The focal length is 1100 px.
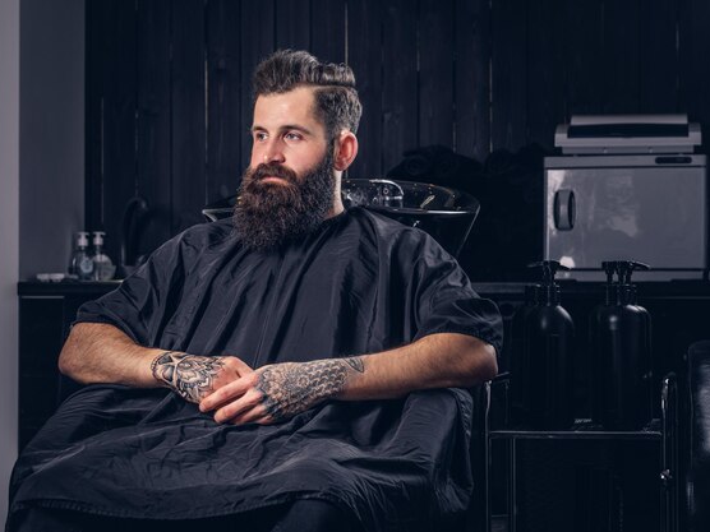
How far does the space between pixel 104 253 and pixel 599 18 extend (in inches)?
66.1

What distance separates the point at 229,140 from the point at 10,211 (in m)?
0.79

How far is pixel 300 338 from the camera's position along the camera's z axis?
204 centimetres

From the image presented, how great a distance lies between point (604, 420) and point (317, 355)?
67 cm

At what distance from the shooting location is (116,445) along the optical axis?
174 centimetres

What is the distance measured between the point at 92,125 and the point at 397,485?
2.18 metres

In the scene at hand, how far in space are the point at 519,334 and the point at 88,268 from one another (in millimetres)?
1382

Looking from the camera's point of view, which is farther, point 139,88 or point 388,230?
point 139,88

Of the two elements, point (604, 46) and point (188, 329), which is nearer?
point (188, 329)

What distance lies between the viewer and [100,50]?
3479 millimetres

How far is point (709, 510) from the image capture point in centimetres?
165

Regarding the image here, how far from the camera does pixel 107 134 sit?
348 cm

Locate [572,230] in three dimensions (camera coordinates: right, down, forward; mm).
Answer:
(581, -95, 2930)

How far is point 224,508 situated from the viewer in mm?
1575

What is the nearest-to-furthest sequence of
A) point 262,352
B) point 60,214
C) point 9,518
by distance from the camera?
point 9,518 → point 262,352 → point 60,214

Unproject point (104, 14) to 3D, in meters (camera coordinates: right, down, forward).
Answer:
(-0.80, -0.80, 3.48)

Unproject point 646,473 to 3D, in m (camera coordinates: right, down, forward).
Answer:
(0.70, 0.50, 2.63)

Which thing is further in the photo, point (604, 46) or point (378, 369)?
point (604, 46)

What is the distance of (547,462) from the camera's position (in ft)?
8.42

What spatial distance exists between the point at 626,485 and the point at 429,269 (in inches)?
36.3

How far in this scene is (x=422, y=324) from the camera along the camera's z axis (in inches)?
77.1

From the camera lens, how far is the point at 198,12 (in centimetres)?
347

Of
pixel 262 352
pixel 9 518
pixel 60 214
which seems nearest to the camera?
pixel 9 518
